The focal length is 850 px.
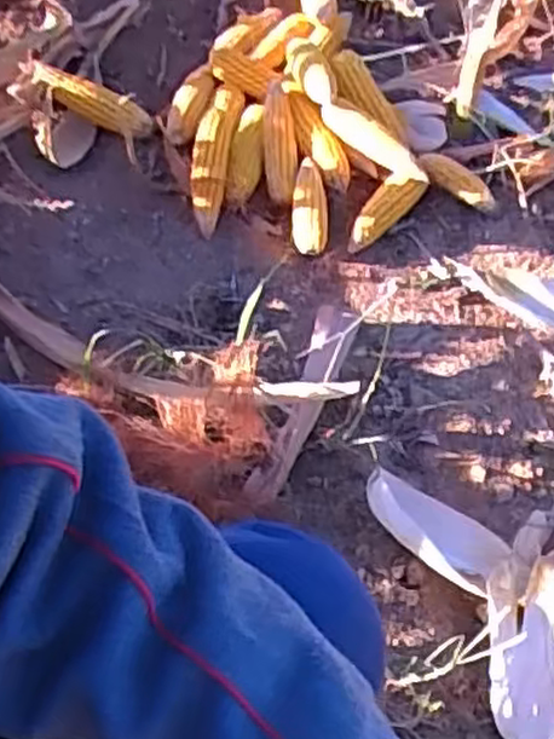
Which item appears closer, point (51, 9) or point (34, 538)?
point (34, 538)

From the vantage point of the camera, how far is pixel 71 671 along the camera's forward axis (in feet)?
0.986

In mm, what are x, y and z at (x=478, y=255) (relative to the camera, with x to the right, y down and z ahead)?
(273, -149, 1171)

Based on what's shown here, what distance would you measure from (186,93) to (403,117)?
317 millimetres

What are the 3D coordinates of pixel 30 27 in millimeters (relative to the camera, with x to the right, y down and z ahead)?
(-367, -504, 1380)

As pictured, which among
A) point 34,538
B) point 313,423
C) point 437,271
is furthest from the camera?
point 437,271

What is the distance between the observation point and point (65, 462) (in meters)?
0.293

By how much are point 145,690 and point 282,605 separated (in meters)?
0.061

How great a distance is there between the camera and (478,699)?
30.88 inches

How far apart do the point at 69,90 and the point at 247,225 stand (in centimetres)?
31.1

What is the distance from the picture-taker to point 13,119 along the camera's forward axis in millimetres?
1240

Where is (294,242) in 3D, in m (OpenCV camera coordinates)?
(0.024, -0.164, 1.164)

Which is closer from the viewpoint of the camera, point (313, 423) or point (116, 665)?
point (116, 665)

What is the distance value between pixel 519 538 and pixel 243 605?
1.998 feet

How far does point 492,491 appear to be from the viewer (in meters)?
0.937

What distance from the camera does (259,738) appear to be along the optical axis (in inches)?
11.28

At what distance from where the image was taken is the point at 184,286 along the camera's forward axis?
1.132 meters

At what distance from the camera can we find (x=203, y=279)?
1138 mm

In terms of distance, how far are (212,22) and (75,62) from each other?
242mm

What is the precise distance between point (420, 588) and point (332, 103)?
0.713 metres

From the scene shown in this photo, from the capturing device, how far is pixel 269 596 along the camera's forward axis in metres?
0.327

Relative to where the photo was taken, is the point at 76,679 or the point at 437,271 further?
the point at 437,271

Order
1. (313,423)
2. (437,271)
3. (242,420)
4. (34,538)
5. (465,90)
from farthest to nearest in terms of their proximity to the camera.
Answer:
(465,90) > (437,271) > (313,423) > (242,420) > (34,538)
